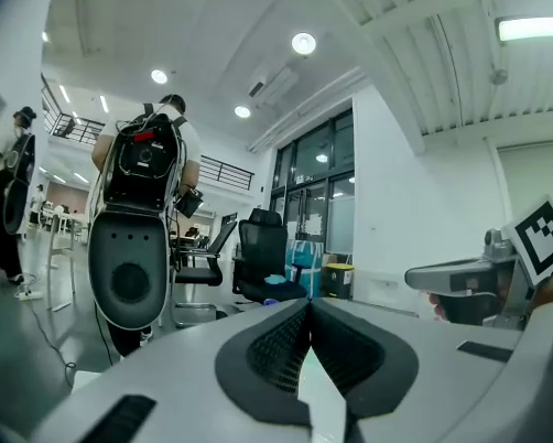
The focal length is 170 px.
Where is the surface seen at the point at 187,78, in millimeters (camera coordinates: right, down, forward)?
(-2960, -4358, 4013)

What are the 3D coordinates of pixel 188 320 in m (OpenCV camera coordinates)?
(-0.818, 0.887, 1.348)

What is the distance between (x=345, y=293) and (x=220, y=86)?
21.009 ft

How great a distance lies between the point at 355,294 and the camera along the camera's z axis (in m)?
2.294

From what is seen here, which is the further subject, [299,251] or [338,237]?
[338,237]

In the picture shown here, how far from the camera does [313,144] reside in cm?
455.9

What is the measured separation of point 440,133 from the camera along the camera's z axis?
156.6 centimetres

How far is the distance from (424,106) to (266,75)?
3729 millimetres

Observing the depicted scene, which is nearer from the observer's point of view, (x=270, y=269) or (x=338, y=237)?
(x=270, y=269)

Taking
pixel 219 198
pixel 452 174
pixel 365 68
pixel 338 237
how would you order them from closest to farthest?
pixel 365 68, pixel 452 174, pixel 338 237, pixel 219 198

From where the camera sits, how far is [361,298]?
219.1 centimetres

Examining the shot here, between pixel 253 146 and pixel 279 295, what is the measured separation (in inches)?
236.92

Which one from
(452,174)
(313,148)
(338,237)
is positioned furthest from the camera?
(313,148)

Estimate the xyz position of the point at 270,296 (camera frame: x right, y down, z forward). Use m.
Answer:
(-0.052, 0.523, 1.109)

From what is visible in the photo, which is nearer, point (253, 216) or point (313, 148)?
point (253, 216)

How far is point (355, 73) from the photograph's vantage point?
8.854 ft

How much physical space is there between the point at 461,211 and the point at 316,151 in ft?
12.420

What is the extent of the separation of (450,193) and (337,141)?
3.041 m

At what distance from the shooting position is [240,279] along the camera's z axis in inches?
56.01

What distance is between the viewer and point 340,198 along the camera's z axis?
3440 mm

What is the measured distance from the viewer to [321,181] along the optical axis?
3909 millimetres

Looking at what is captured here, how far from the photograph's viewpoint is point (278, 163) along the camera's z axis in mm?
5812

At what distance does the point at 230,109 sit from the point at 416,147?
582.3cm
